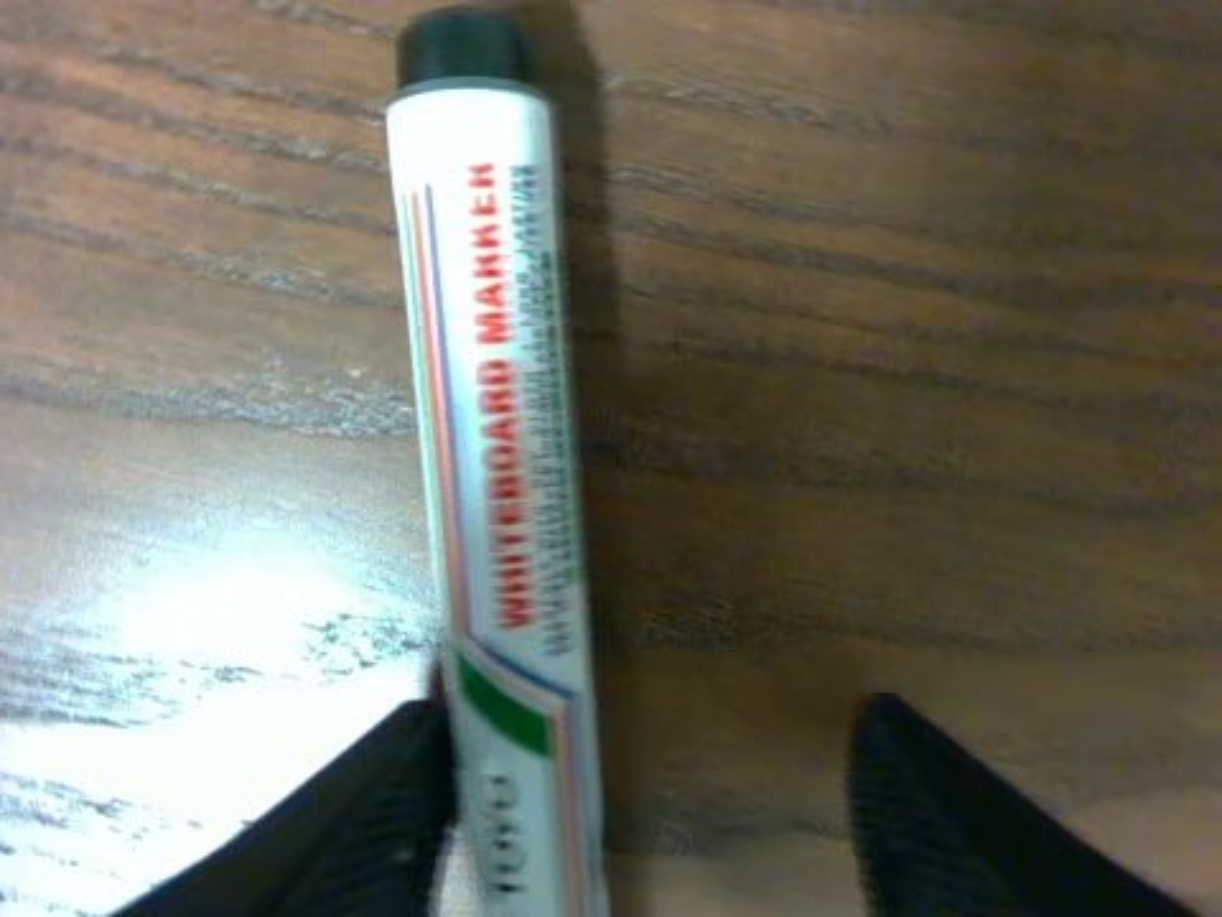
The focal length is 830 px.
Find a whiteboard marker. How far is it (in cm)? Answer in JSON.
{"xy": [467, 115], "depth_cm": 7.7}
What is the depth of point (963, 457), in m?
0.10
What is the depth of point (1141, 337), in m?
0.10
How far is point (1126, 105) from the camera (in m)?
0.10
